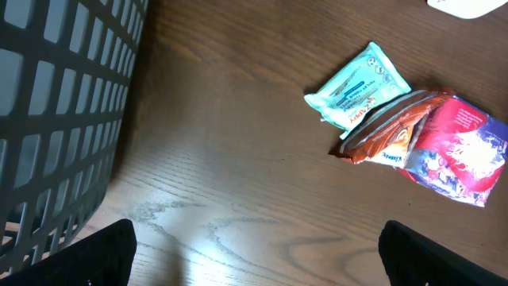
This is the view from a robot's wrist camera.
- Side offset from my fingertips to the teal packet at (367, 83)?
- 14.8 centimeters to the right.
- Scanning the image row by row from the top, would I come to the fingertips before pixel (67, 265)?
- Yes.
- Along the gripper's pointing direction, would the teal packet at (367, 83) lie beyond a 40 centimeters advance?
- No.
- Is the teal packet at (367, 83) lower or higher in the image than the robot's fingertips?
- Higher.
